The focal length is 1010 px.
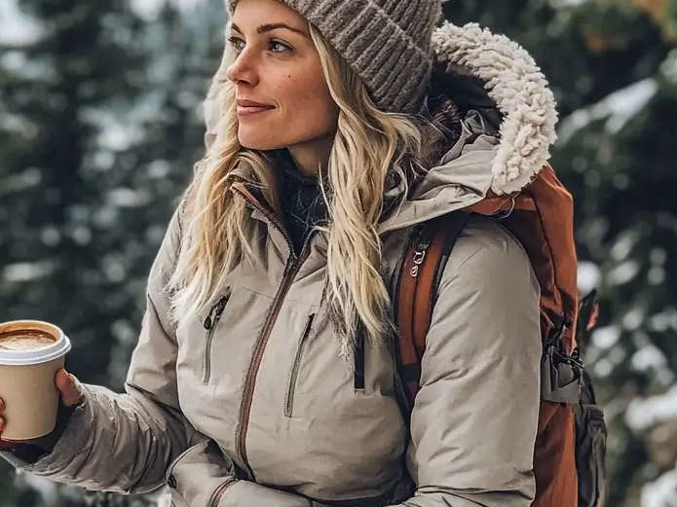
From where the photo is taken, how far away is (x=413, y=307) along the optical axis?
6.73ft

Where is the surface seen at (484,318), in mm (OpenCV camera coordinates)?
(285, 128, 1994)

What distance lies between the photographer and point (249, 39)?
224cm

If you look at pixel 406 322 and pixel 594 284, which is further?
pixel 594 284

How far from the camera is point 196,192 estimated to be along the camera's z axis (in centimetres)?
247

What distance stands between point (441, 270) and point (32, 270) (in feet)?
34.8

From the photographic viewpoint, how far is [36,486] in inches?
464

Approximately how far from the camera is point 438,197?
2.05 meters

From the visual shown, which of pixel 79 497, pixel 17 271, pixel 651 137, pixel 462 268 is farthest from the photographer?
pixel 17 271

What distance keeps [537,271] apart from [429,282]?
0.27 m

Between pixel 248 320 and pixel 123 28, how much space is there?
12.2m

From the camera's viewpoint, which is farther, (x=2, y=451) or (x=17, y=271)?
(x=17, y=271)

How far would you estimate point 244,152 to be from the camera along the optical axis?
2346 millimetres

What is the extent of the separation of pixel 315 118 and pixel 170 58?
51.2 ft

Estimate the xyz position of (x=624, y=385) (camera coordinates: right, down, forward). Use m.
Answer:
(1.99, 0.92, 7.14)

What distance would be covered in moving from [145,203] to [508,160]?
1152cm

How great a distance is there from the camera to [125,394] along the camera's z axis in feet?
8.48

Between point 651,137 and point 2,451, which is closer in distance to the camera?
point 2,451

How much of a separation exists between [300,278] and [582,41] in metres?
5.64

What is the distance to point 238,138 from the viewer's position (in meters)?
2.34

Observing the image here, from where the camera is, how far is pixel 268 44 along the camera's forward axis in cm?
224

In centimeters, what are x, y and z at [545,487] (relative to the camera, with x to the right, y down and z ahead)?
(45, 51, 219)

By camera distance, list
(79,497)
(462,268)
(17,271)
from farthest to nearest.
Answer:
(17,271) > (79,497) > (462,268)
